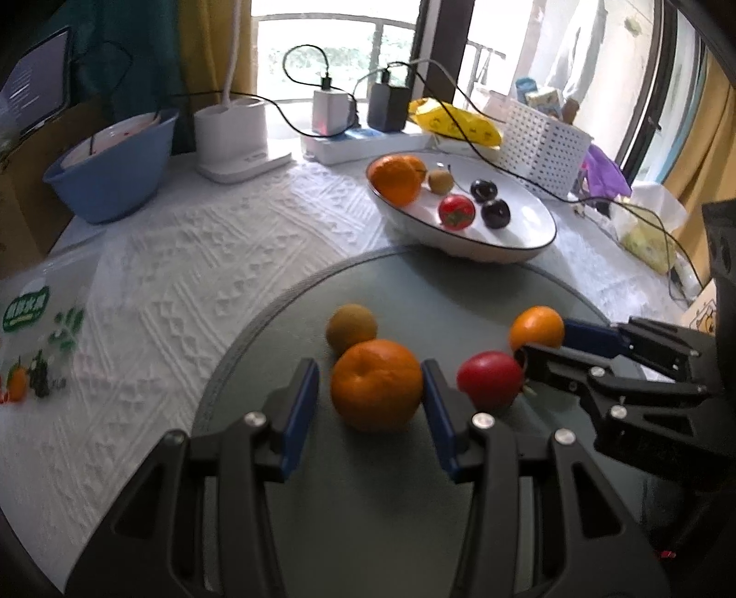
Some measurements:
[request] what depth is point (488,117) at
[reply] 353 mm
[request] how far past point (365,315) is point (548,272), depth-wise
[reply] 74 mm
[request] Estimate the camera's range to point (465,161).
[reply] 280 mm
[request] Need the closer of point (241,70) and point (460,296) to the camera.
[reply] Point (460,296)
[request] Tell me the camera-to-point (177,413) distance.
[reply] 107 mm
